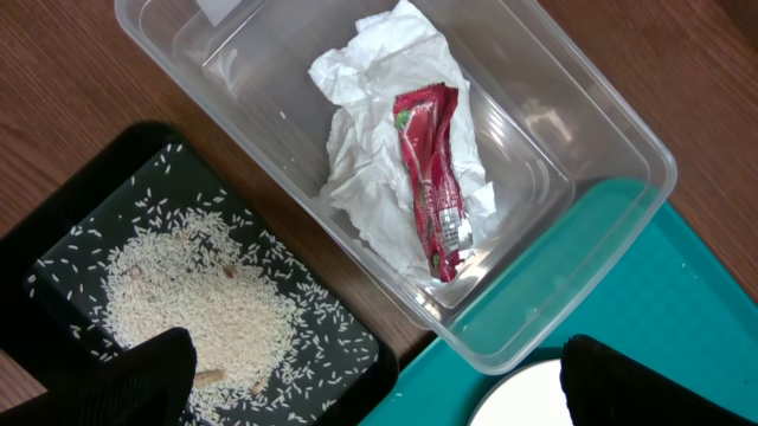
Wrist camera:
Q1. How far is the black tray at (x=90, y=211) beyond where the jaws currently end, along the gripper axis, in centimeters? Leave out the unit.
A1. 19.7

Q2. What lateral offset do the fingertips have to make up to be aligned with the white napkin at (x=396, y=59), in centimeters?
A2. 1.2 to the right

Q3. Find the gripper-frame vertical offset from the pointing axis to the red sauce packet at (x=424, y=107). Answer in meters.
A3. 0.020 up

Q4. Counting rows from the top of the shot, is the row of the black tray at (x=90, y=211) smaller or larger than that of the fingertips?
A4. Smaller.

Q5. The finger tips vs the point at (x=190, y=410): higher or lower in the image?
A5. Higher.

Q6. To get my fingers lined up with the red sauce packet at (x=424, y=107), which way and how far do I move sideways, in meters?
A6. 0.031 to the right

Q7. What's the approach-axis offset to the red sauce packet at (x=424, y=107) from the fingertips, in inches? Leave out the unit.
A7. 8.2

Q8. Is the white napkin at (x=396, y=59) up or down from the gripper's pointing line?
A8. up

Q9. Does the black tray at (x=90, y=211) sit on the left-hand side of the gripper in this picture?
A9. Yes.

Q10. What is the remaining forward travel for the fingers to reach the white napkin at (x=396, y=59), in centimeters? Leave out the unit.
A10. 24.0

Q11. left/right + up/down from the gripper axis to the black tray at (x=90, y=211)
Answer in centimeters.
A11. 22.7 to the left / 5.7 down

